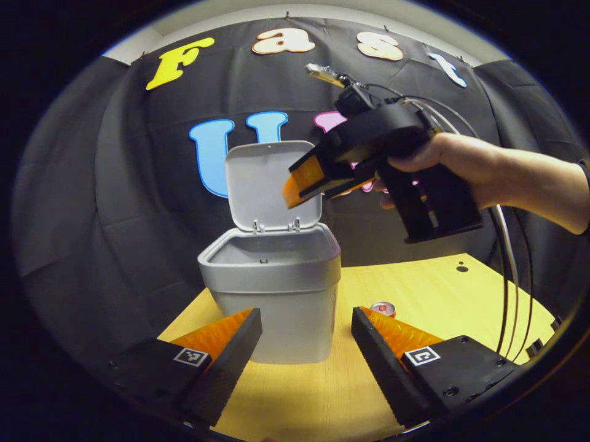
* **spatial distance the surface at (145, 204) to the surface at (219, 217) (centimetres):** 35.8
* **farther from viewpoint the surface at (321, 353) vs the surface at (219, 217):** surface at (219, 217)
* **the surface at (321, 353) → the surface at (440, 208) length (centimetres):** 36.4
